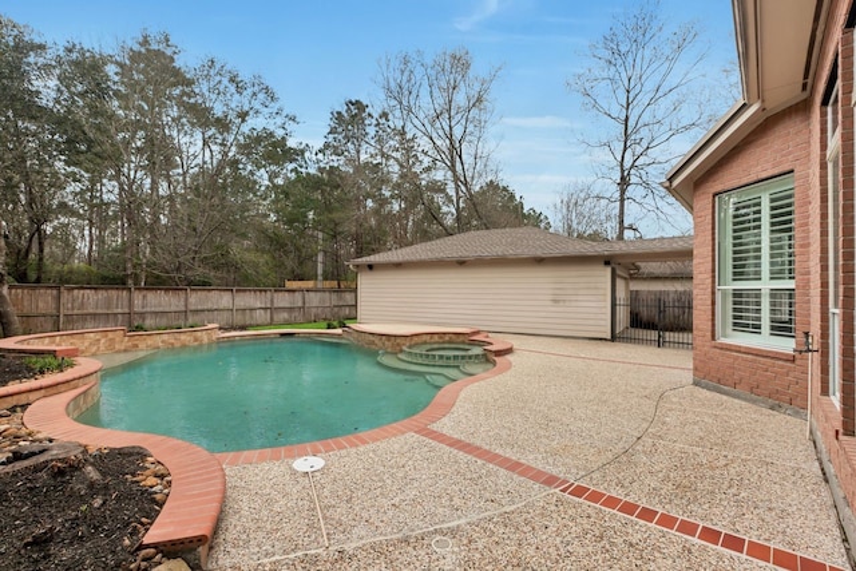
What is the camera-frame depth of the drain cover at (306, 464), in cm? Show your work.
Opposite edges: (291, 465), (325, 463)
Actual size across the line of sight ≈ 28.7 cm
Apparent size = √((325 − 291)² + (465 − 463)²) = 34 px
Focal length ≈ 400 px
Depth = focal length × actual size / apparent size = 400 × 28.7 / 34 = 337.6 cm
